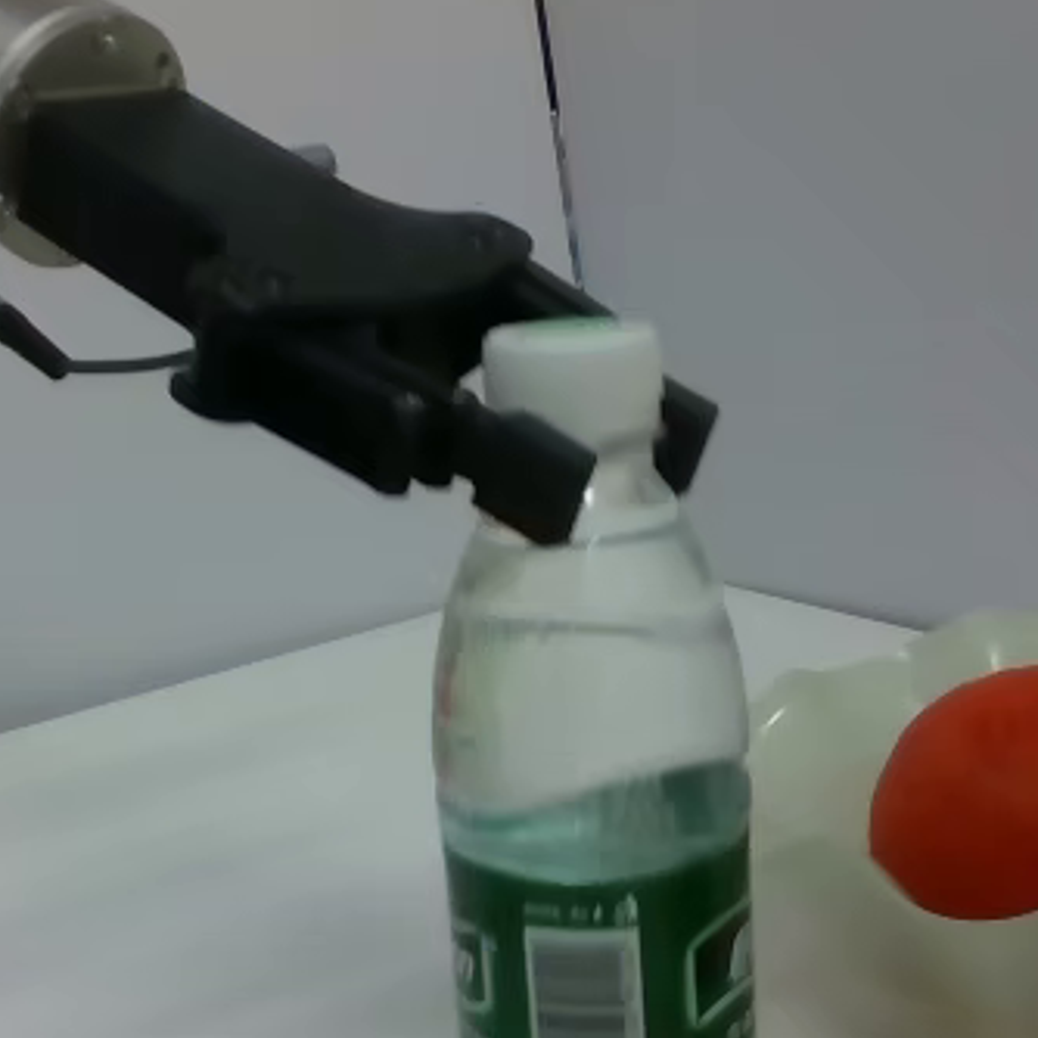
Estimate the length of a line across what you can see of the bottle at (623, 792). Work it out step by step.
Real span ≈ 5.9 cm
Edges: (440, 797), (748, 790)
Span in the image = √((748 − 440)² + (797 − 790)²) = 308 px
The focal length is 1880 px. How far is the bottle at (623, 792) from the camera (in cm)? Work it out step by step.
Distance = focal length × real span ÷ span in the image = 1880 × 5.9 ÷ 308 = 36.0 cm
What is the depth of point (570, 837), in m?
0.347
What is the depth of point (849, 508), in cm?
79.8
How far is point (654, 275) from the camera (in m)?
0.882
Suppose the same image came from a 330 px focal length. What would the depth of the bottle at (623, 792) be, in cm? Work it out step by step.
Distance = focal length × real span ÷ span in the image = 330 × 5.9 ÷ 308 = 6.3 cm
